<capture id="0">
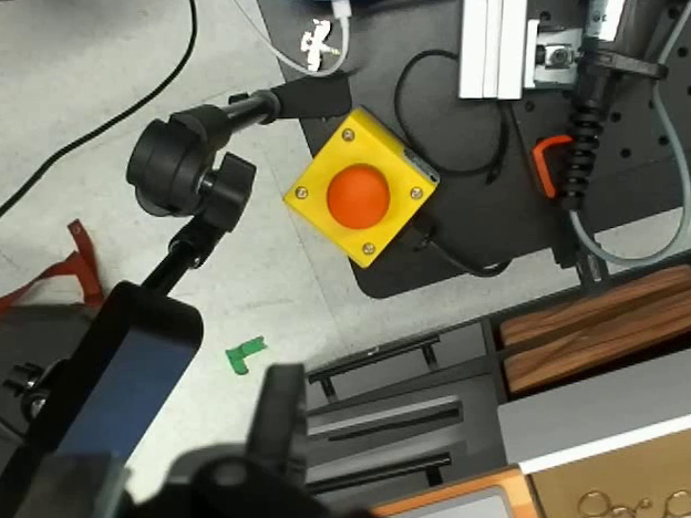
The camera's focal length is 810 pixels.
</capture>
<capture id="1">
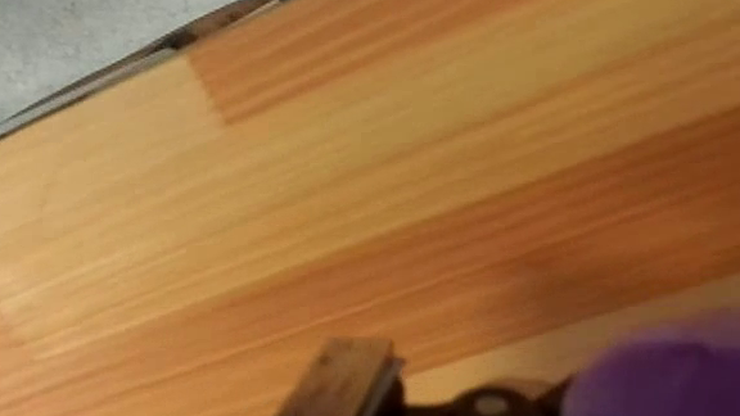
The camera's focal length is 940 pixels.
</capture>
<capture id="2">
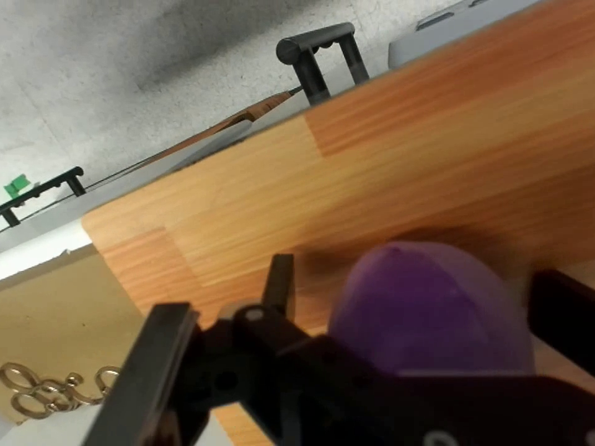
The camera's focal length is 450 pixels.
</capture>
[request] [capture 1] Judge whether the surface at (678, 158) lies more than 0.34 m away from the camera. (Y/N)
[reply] N
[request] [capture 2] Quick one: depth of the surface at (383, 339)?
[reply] Around 0.12 m
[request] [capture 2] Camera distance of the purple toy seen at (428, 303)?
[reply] Around 0.12 m
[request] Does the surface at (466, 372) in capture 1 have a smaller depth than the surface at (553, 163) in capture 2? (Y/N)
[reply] N
